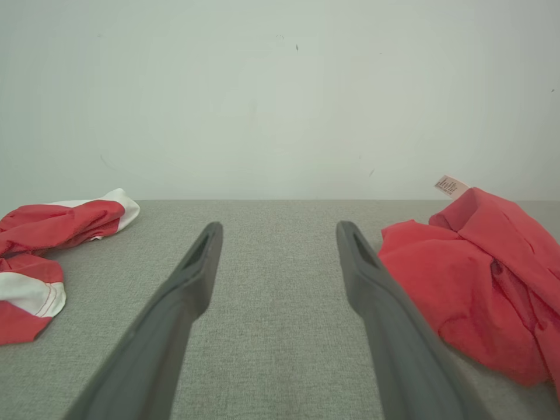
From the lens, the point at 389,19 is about 545 millimetres away.
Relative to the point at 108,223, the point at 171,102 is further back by 215 millimetres.
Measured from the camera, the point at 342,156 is 644 millimetres away.
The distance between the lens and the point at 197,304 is 84 millimetres.
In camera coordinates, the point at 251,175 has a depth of 646 millimetres.
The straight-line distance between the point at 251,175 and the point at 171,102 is 220 millimetres.
